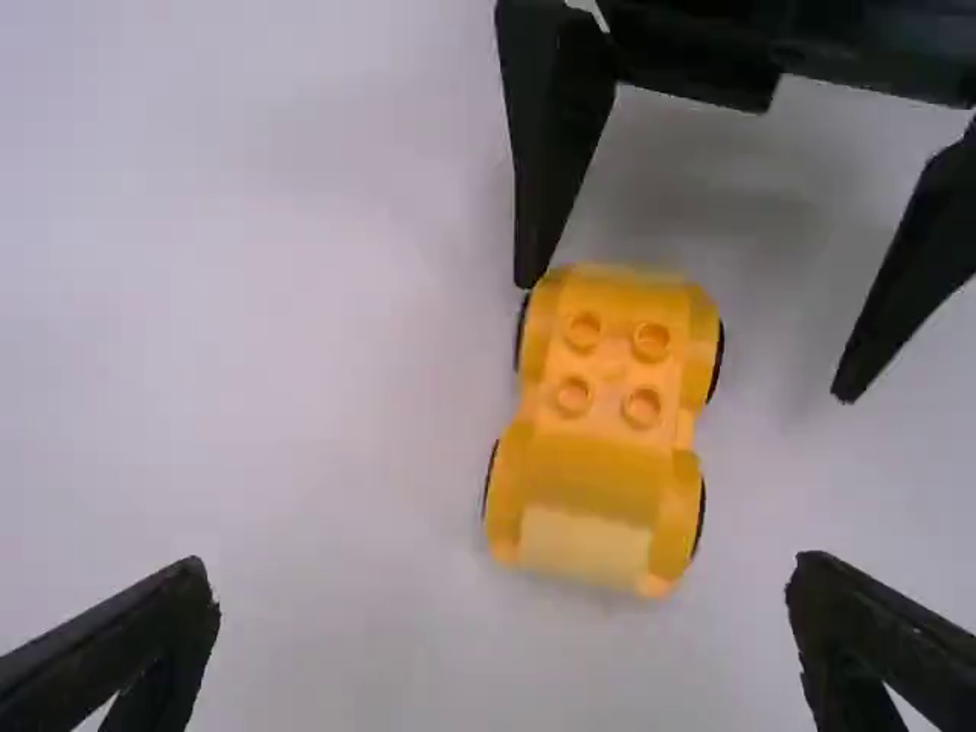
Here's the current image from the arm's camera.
**Question:** Relative to where the hand is now, is the dark wheel at (717, 366) left or right?
**Answer:** right

**Question:** Please say if the yellow toy block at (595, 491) is on the left or right of the tool.
**Answer:** right

**Question:** How far should the end effector advance along its axis to be level with the yellow toy block? I need it in centimetres.
**Answer:** 5 cm

**Question:** Tell me how much farther the gripper must advance to line up with the dark wheel at (717, 366). I need it in centimetres.
**Answer:** 8 cm

